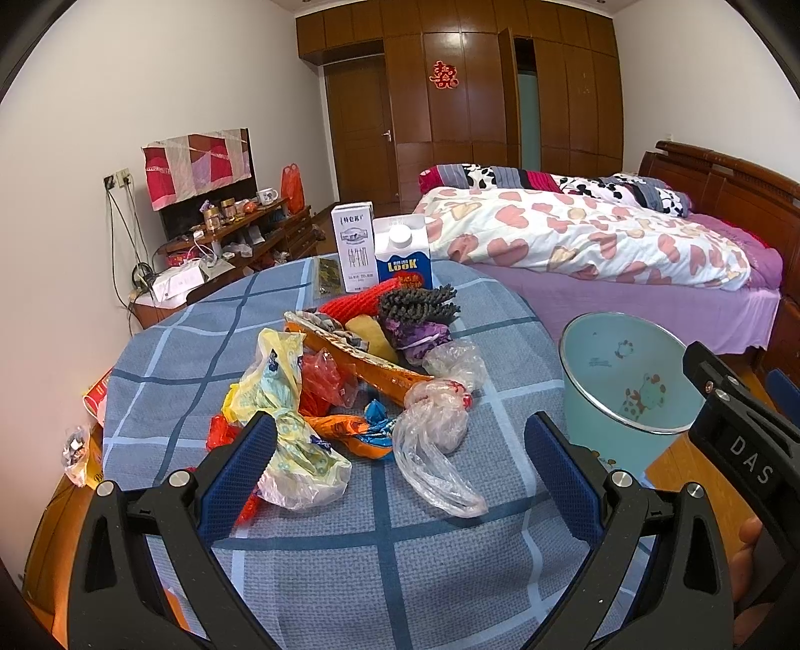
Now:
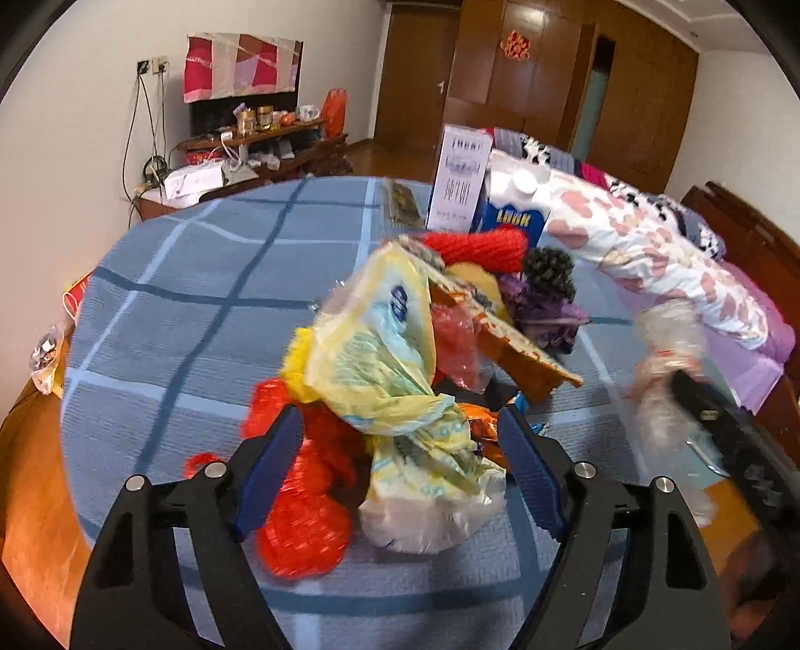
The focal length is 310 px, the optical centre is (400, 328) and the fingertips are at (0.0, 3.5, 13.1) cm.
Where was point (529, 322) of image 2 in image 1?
[405, 347]
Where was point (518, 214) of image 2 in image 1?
[404, 260]
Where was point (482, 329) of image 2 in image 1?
[355, 361]
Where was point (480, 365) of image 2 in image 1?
[358, 386]
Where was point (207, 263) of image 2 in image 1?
[188, 356]
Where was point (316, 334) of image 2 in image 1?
[236, 386]
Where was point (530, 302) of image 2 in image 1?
[405, 332]
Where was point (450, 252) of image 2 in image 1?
[346, 310]
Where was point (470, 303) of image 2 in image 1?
[344, 346]
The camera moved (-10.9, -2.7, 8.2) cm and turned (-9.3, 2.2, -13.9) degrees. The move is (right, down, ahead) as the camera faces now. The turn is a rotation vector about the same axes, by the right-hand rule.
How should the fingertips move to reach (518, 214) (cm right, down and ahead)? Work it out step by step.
Same point in image 1: (404, 260)
Lens distortion: too large to triangulate
Depth ≈ 30.3 cm
Right of the camera ≈ 12.9 cm
Down from the camera ≈ -12.5 cm
From the fingertips = (right, down, depth) - fingertips = (12.9, -12.5, 30.3) - (0.0, 3.5, 13.1) = (12.9, -16.0, 17.2) cm
Is that point where the fingertips would close? no
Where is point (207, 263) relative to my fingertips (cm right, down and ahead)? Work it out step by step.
Same point in image 1: (188, 356)
Lens distortion: too large to triangulate
Depth ≈ 25.7 cm
Right of the camera ≈ -19.1 cm
Down from the camera ≈ -6.4 cm
From the fingertips = (right, down, depth) - fingertips = (-19.1, -6.4, 25.7) - (0.0, 3.5, 13.1) = (-19.1, -9.9, 12.6) cm
Is that point where the fingertips would close? no
